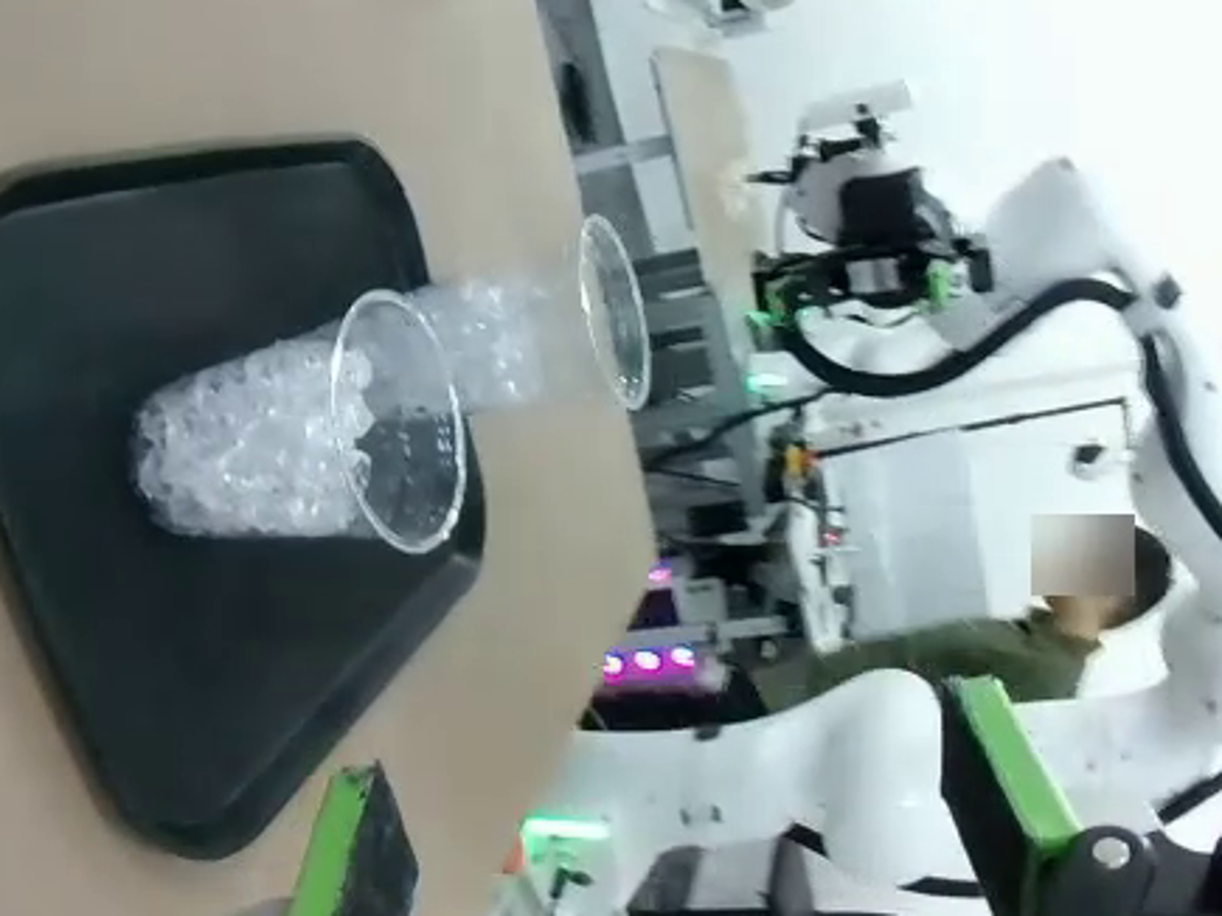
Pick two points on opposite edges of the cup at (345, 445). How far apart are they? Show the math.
True size ≈ 12.1 cm
Edges: (169, 527), (455, 395)
Size in the image = sqrt((455 - 169)^2 + (527 - 395)^2) = 315 px
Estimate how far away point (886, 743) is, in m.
0.811
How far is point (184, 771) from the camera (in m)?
0.349
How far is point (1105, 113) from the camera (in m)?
3.075
